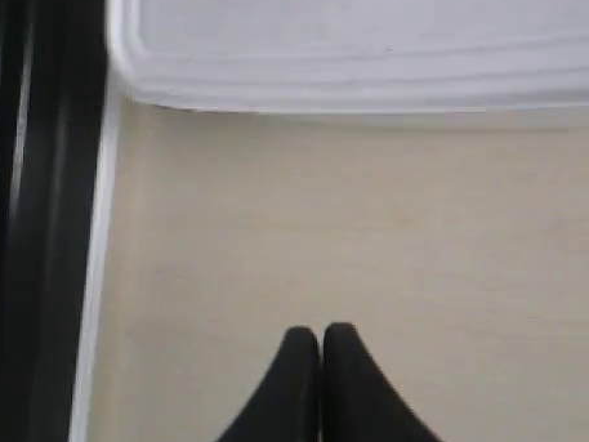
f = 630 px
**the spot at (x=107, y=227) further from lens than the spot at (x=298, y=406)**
Yes

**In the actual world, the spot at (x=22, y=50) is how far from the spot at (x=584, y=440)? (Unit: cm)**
25.2

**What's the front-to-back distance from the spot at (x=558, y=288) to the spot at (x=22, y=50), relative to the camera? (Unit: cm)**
7.9

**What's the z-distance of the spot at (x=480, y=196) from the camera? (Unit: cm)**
20.5

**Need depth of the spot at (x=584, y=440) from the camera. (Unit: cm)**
18.2

